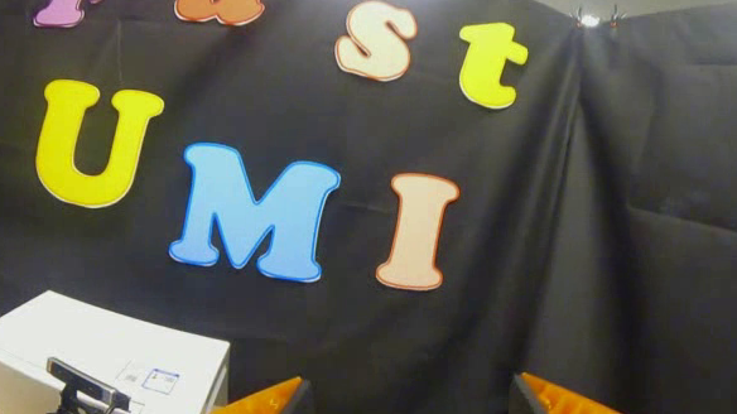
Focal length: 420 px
What's the depth to the oven near column 116, row 365, in centimeters? Reply in plain English.
Roughly 49.5 cm from the viewpoint.
Can you tell me which is farther away, the spot at column 619, row 207 or the spot at column 391, row 8? Reply in plain English.
The spot at column 391, row 8, I'd say.
nearer the camera? the spot at column 94, row 327 or the spot at column 352, row 254
Reply in plain English.
The closer one is the spot at column 94, row 327.
Has the spot at column 275, row 22 got more than 170 cm of space between it and the camera? Answer yes or no.
No
i need the depth for the spot at column 86, row 326
Report lengths in centimeters. Reply in plain English.
It's 57.0 cm away.
How far apart are the spot at column 332, row 298 and the oven near column 116, row 365 in real space, point to point, in centimeters? Reply in plain English.
Around 48.8 cm.
Depth reading at the spot at column 332, row 298, in centimeters? Reply in plain English.
I'd estimate 86.3 cm.
Give me the direct distance from the spot at column 619, row 207 to the spot at column 275, row 22. Report lengths in centimeters. Reply in plain English.
93.8 cm
